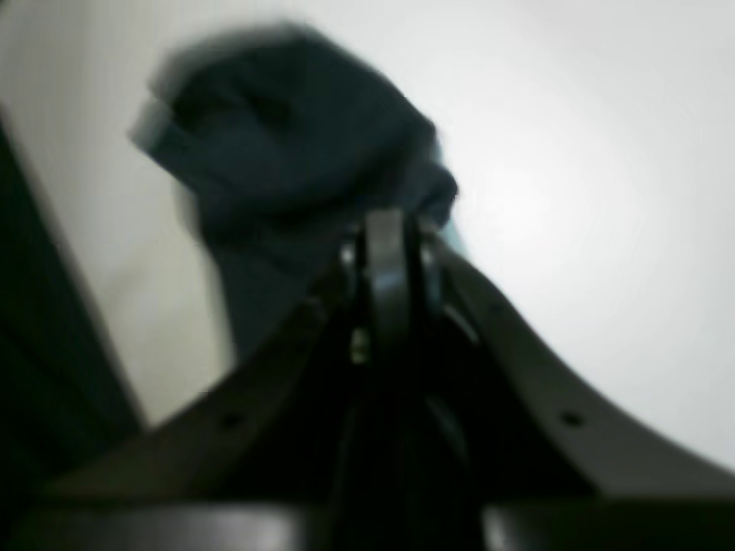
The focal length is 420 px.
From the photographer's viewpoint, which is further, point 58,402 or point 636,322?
point 58,402

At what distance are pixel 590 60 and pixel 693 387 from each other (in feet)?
0.456

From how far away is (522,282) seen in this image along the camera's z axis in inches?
6.01

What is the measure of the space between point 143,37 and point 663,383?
34.9 centimetres

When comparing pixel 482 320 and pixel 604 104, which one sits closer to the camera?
pixel 482 320

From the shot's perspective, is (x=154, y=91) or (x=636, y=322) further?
(x=154, y=91)

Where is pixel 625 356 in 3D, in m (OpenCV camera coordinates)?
(0.085, 0.027, 0.132)

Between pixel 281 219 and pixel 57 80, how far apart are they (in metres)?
0.232

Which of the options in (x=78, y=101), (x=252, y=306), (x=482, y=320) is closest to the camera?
(x=482, y=320)

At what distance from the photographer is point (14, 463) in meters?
0.206

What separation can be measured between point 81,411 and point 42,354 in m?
0.044

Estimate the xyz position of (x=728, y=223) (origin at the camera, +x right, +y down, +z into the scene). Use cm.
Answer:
(12.4, -1.8, 13.3)

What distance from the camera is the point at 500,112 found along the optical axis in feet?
0.597

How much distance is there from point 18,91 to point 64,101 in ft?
0.198

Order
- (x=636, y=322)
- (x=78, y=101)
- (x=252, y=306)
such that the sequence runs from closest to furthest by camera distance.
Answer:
1. (x=636, y=322)
2. (x=252, y=306)
3. (x=78, y=101)

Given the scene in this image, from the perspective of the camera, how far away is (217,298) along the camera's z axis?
0.203 meters

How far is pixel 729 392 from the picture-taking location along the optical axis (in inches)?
4.63

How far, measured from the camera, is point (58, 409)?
0.211m

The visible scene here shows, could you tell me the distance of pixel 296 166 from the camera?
207 mm

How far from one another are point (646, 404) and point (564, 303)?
0.132ft

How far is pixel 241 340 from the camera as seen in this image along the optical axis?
0.191 meters

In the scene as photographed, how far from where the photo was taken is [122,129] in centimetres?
26.6

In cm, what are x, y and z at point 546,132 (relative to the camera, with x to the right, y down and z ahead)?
(7.5, -6.0, 17.1)
